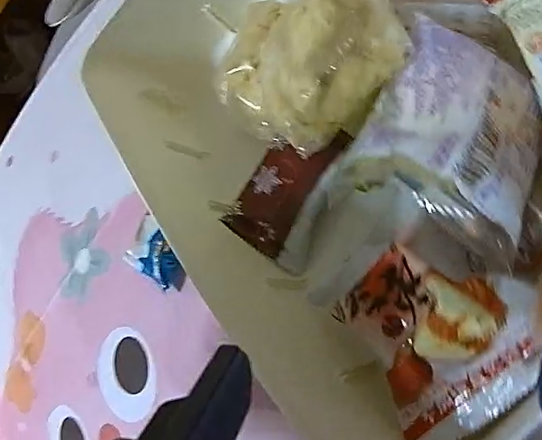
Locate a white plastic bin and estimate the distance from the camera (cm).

column 135, row 55, 30.6 centimetres

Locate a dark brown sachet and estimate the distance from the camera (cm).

column 281, row 184, 24.8 centimetres

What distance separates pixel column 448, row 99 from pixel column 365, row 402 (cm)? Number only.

12.6

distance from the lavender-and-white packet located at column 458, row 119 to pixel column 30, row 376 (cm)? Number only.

43.2

